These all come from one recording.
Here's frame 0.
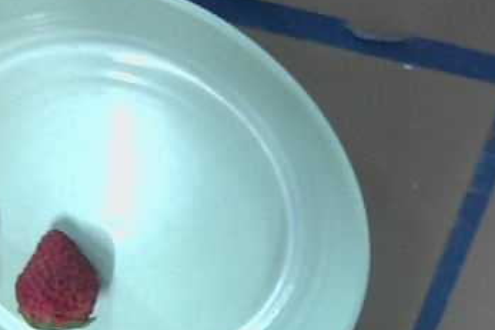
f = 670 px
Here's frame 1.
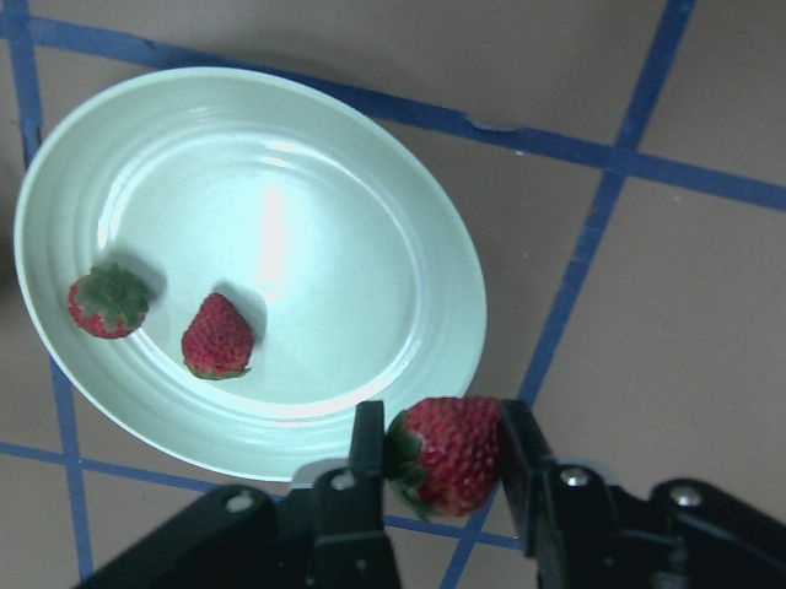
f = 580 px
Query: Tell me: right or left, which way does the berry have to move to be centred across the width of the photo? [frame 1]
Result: right
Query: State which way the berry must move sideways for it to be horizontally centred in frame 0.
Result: right
